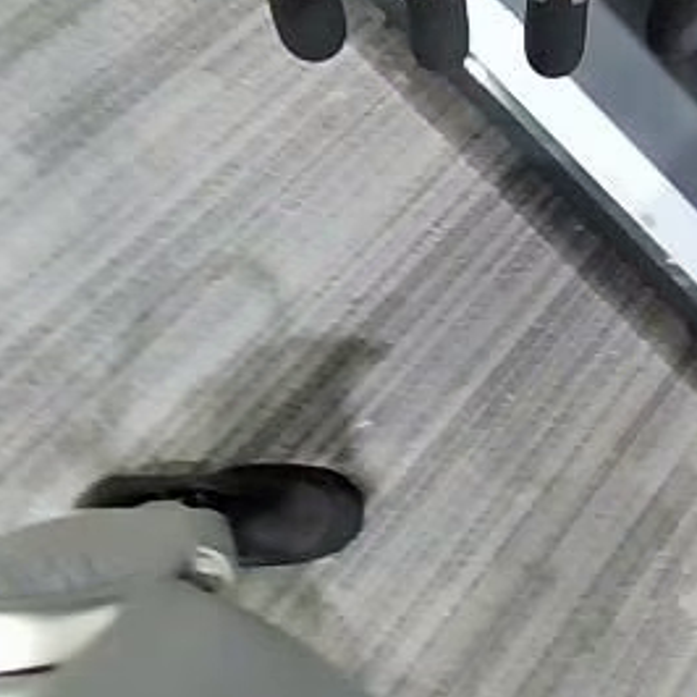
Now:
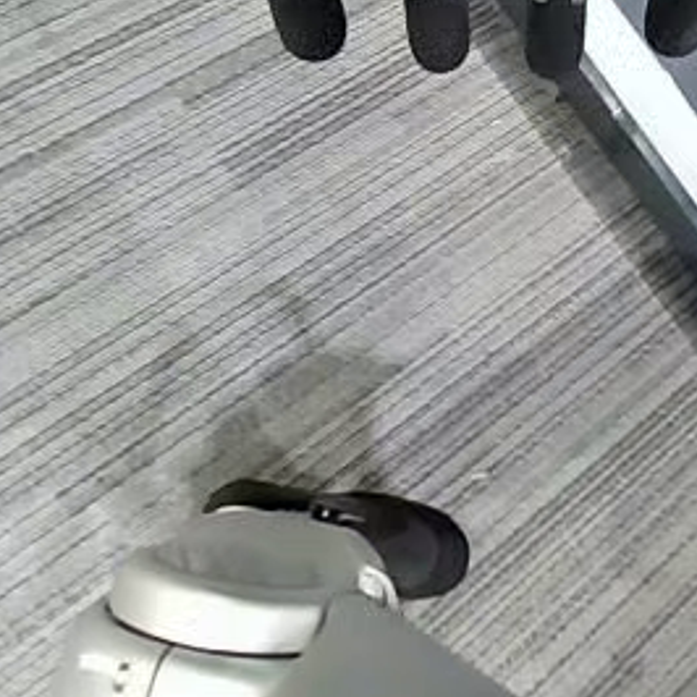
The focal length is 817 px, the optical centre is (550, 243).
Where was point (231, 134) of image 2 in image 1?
[24, 117]
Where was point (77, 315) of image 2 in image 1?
out of view
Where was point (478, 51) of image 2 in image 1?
out of view
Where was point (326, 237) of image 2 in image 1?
[152, 210]
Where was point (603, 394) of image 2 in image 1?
[478, 320]
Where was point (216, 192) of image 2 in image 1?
[18, 182]
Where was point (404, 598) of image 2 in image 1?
[304, 561]
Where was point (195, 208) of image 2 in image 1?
out of view
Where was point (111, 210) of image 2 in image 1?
out of view
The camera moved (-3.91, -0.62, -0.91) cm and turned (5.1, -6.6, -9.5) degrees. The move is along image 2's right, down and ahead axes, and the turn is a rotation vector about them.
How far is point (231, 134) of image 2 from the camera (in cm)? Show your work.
Same point in image 1: (24, 117)
Lens distortion: small
With the camera's turn undone = (24, 117) rotated by (-5.1, 6.6, 9.5) degrees = (173, 125)
Parallax in x = 173 - 231 = -58 px
Pixels from centre = 173 - 550 = -377 px
Depth = (focal length * move right - pixels from centre * move ahead) / parallax = (817 * (-3.91) - (-377) * (-0.91)) / (-58) = (-3194.47 - 343.07) / (-58) = -3537.54 / (-58) = 61.0 cm
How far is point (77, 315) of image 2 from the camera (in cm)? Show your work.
Same point in image 1: out of view, so can't triangulate
Depth by eye ≈ 56.1 cm
